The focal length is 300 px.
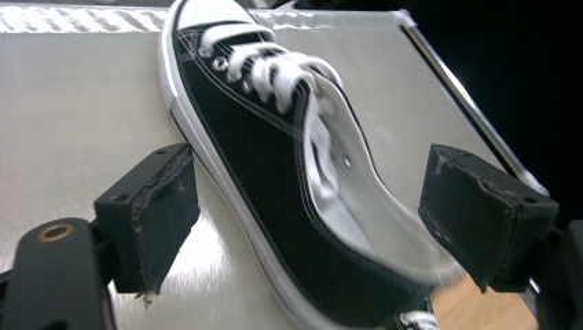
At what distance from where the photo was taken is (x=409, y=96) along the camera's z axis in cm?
54.4

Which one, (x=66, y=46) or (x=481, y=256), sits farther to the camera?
(x=66, y=46)

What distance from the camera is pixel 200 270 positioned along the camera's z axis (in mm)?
314

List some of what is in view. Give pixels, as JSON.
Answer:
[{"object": "shoe", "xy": [275, 158]}, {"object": "shelf", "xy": [83, 103]}]

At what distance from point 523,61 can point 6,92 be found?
839 mm

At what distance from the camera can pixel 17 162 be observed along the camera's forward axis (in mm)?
274

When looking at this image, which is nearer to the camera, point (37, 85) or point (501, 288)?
point (501, 288)

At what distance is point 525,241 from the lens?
70mm

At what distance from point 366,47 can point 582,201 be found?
0.563 meters

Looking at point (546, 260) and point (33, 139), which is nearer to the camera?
point (546, 260)

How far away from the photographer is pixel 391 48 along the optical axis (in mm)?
596

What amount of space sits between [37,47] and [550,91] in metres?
0.851

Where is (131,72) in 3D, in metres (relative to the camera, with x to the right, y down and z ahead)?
(-0.195, -0.113, 0.361)

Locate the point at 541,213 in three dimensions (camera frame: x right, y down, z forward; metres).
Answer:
(0.057, 0.011, 0.067)

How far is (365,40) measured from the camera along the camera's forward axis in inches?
22.51

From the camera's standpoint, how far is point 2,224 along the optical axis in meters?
0.250

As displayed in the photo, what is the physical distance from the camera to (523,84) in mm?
628

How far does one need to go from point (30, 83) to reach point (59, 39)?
7.0cm
